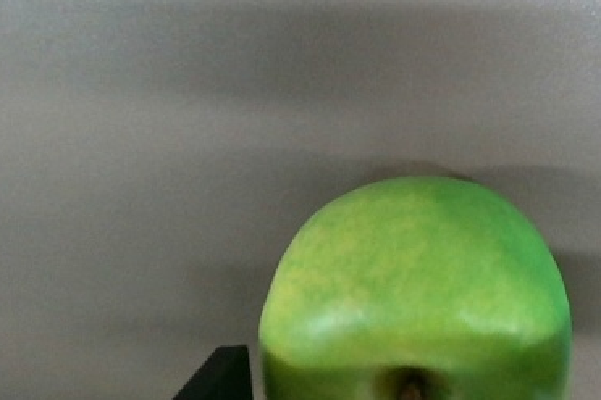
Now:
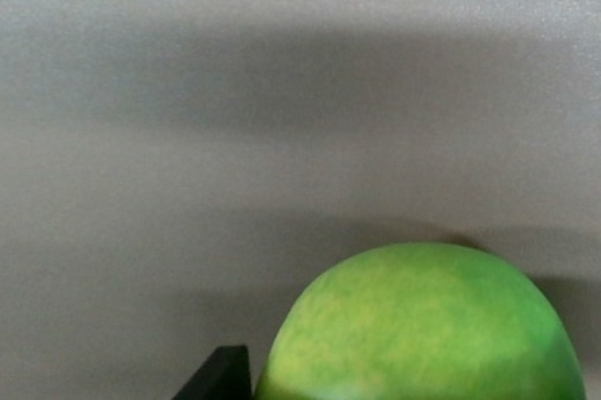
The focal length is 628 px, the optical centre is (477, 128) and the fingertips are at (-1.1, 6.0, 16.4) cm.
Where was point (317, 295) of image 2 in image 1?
[307, 230]
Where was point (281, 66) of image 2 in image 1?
[287, 38]
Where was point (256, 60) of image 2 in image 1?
[262, 31]
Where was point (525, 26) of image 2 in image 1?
[532, 0]
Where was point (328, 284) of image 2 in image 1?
[318, 219]
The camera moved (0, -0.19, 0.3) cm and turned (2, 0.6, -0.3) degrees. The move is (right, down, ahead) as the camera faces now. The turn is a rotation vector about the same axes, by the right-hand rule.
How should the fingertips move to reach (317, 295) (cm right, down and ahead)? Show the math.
Match in image 1: (307, 230)
Lens distortion: too large to triangulate
Depth ≈ 14.4 cm
Right of the camera = (x - centre x) · depth / focal length = (317 - 477) · 14.4 / 628 = -3.7 cm
Down from the camera = (y - centre y) · depth / focal length = (295 - 128) · 14.4 / 628 = 3.8 cm
From the fingertips = (right, down, depth) - fingertips = (-3.7, 3.8, 14.4) - (-1.1, 6.0, 16.4) = (-2.6, -2.2, -2.0) cm
Would the fingertips close on that exact spot? no
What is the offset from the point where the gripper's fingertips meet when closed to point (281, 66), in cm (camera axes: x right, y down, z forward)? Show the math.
Match in image 1: (287, 38)
Lens distortion: small
Without the rotation = (287, 38) rotated by (-2, -0.6, 0.3) degrees = (281, 59)
Disparity in y = 59 - 66 = -7 px, too small to triangulate
Depth ≈ 17.9 cm
Right of the camera = (x - centre x) · depth / focal length = (281 - 477) · 17.9 / 628 = -5.6 cm
Down from the camera = (y - centre y) · depth / focal length = (66 - 128) · 17.9 / 628 = -1.8 cm
From the fingertips = (right, down, depth) - fingertips = (-5.6, -1.8, 17.9) - (-1.1, 6.0, 16.4) = (-4.5, -7.8, 1.5) cm
Would the fingertips close on that exact spot? no
